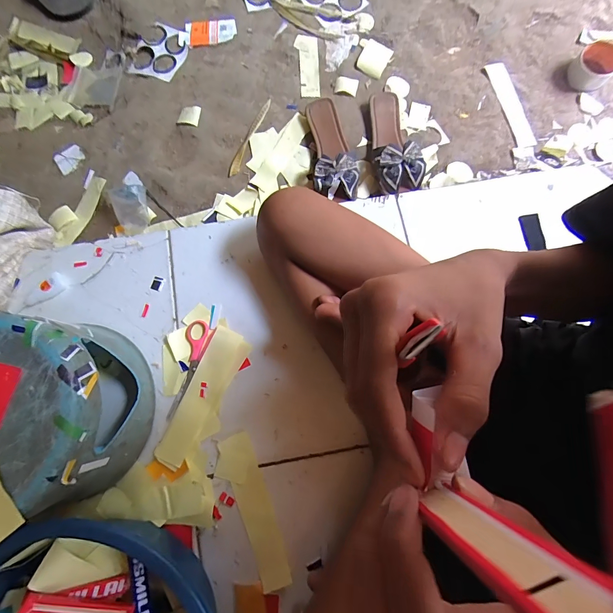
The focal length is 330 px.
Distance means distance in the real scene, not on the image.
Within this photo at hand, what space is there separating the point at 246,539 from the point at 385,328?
0.455m

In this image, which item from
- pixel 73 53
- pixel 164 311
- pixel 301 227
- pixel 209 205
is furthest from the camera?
pixel 73 53

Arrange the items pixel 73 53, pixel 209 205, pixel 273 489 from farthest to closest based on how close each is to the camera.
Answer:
pixel 73 53 → pixel 209 205 → pixel 273 489

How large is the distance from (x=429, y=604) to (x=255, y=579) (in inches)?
17.25

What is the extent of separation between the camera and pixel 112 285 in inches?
21.39

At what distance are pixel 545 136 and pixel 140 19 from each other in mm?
970

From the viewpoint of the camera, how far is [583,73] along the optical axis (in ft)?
2.313

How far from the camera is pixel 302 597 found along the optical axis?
45.3 cm

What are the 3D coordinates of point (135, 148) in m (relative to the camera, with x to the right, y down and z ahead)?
(-0.365, -0.337, 0.705)

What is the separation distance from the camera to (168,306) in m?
0.534

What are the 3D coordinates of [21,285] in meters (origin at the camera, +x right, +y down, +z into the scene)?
(-0.462, -0.034, 0.536)

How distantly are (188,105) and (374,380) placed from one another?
2.696ft

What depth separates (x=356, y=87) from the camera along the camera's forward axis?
75.5 centimetres

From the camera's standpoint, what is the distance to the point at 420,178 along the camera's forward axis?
0.653 m

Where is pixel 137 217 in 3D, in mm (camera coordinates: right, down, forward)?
(-343, -181, 668)

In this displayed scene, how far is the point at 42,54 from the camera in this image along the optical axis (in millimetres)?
829

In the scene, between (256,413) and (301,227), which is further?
(256,413)

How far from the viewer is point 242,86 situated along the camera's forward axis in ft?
2.436

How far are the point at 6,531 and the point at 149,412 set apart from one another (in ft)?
0.600

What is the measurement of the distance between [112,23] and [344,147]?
26.56 inches

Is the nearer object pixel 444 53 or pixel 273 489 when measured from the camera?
pixel 273 489

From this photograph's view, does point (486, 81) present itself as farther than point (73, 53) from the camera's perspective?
No

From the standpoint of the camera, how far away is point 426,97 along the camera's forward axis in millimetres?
741
